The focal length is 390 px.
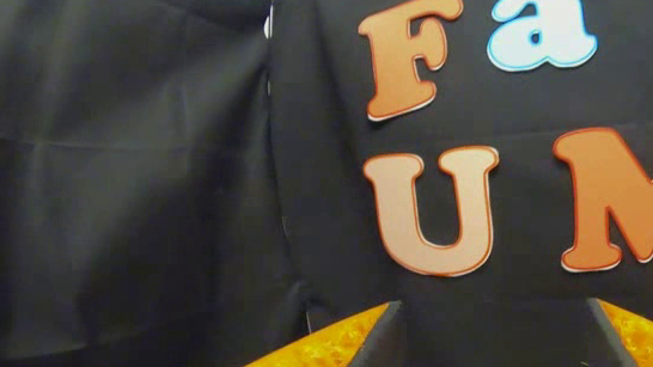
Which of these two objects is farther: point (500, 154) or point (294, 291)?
point (294, 291)

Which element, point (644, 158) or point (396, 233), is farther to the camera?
point (396, 233)

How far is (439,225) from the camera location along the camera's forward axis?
31.47 inches

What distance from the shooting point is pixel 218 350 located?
82.4 cm

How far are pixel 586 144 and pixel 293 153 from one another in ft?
2.542

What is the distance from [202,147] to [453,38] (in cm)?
68.1

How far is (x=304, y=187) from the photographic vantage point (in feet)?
3.532

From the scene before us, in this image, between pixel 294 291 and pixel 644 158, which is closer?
pixel 644 158

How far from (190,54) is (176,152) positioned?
0.312 m

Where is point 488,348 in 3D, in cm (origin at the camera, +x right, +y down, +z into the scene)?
(32.0, 42.9, 73.0)

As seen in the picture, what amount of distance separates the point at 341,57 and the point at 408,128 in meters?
0.333

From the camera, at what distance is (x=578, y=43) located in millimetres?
600

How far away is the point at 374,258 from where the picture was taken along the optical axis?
0.953m

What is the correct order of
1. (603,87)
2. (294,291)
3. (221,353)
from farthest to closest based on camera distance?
(294,291) > (221,353) > (603,87)

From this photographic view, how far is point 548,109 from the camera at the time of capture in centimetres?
63.9

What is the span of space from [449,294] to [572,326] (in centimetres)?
28.1

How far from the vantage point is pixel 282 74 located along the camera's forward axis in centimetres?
116.1

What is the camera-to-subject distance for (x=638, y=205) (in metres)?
0.516

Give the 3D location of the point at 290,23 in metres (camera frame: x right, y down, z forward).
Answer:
(-0.164, -0.579, 1.182)

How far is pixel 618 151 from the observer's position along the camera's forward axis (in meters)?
0.540

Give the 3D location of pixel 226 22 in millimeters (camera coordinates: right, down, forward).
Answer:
(-362, -537, 1094)

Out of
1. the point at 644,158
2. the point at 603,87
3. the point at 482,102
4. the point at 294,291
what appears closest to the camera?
the point at 644,158

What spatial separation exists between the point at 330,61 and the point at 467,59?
415mm
